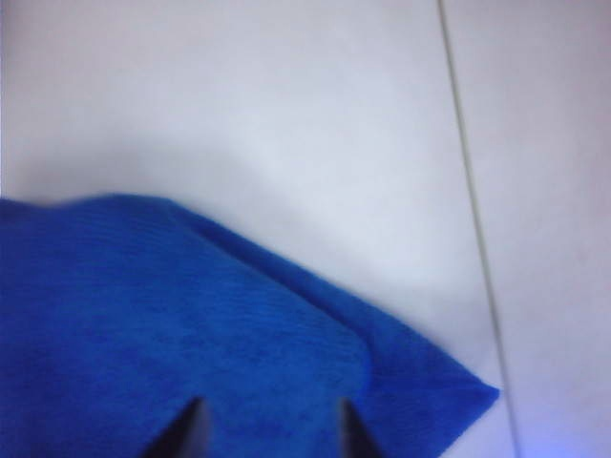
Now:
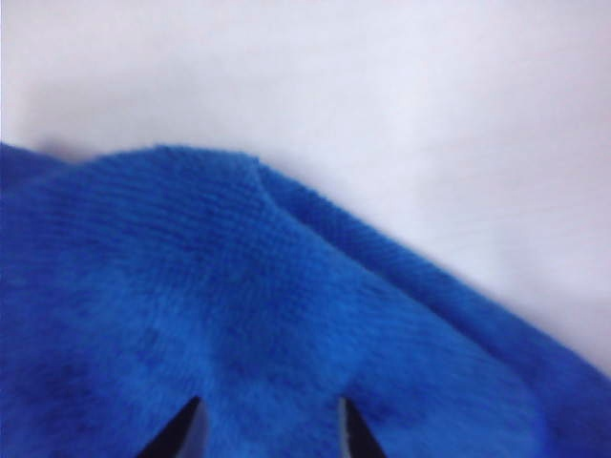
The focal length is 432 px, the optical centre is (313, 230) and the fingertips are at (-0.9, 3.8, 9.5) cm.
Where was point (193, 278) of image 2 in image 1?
[130, 272]
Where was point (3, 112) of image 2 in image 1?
[4, 176]
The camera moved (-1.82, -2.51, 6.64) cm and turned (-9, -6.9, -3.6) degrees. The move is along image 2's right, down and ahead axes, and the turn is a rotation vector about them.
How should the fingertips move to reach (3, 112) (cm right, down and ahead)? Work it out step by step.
Same point in image 1: (4, 176)
Lens distortion: small
Corrected for the turn = (4, 176) rotated by (9, 6.9, 3.6) degrees = (74, 95)
Disparity in x = 74 - 3 = 71 px
Pixels from centre = 74 - 313 = -239 px
Depth = (focal length * move right - pixels from centre * move ahead) / disparity = (432 * (-1.82) - (-239) * 6.64) / 71 = (-786.24 - (-1586.96)) / 71 = 800.72 / 71 = 11.3 cm
Right of the camera = (x - centre x) * depth / focal length = (3 - 313) * 11.3 / 432 = -8.1 cm
Down from the camera = (y - centre y) * depth / focal length = (112 - 230) * 11.3 / 432 = -3.1 cm
From the fingertips = (right, down, depth) - fingertips = (-8.1, -3.1, 11.3) - (-0.9, 3.8, 9.5) = (-7.2, -6.9, 1.8) cm
Would the fingertips close on that exact spot? no
